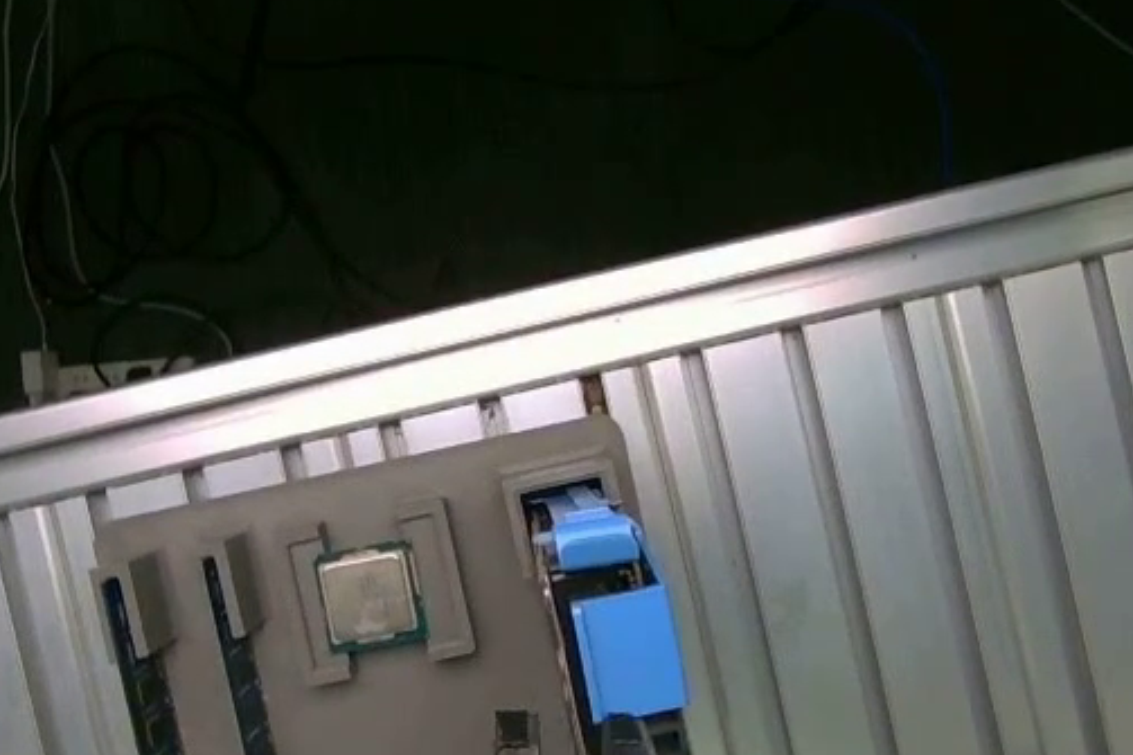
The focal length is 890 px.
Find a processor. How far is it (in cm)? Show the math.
Pixel: (366, 596)
Opposite edges: (322, 606), (413, 587)
Span in pixels = sqrt((413 - 322)^2 + (606 - 587)^2) = 93 px
True span: about 3.4 cm
Depth = focal length * true span / span in pixels = 890 * 3.4 / 93 = 32.5 cm
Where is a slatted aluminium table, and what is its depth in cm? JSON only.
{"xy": [926, 535], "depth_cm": 34.4}
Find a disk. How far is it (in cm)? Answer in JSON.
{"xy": [622, 634], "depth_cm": 19.0}
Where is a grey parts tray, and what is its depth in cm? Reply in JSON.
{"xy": [433, 722], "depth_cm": 33.8}
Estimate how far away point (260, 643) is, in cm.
33.8
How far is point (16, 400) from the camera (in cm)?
118.8
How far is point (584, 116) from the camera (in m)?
1.172
